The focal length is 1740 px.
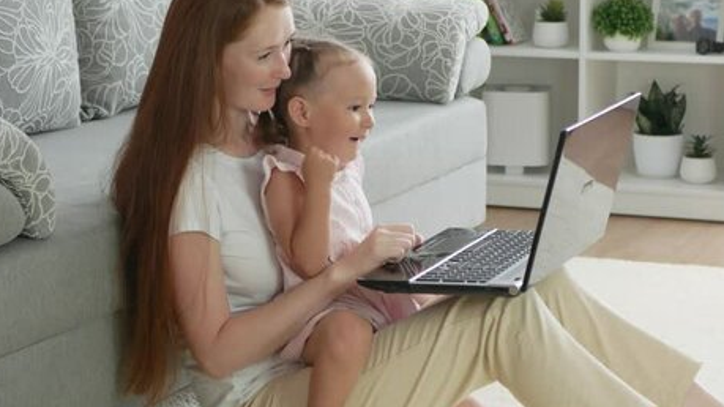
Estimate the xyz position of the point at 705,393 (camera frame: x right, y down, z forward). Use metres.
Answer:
(0.46, 0.26, 2.34)

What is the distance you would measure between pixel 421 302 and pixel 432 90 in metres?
1.08

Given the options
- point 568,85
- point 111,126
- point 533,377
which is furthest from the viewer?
point 568,85

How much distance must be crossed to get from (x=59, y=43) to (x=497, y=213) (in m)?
1.57

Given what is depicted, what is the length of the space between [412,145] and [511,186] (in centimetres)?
118

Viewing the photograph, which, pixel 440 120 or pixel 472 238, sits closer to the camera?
pixel 472 238

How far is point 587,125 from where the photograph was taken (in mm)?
2151

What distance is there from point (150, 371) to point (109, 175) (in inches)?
13.2

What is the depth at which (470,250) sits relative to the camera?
242cm

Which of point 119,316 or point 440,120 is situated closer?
point 119,316

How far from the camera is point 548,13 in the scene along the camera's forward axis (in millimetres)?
4441

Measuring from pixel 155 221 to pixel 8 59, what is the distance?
2.63ft

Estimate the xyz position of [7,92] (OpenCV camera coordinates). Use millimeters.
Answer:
(-611, -191, 2998)

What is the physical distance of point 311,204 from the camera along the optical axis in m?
2.27

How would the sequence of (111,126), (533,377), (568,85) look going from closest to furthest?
(533,377), (111,126), (568,85)

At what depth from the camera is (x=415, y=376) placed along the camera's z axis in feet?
7.47

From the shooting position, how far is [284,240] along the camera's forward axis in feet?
7.72

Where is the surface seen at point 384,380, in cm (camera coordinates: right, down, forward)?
(3, 23, 229)

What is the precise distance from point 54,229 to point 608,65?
2433 mm

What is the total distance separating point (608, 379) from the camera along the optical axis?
2.19 metres

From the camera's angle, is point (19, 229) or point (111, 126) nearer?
point (19, 229)

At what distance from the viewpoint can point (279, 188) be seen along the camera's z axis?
7.65 ft

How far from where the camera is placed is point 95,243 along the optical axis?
7.72 ft
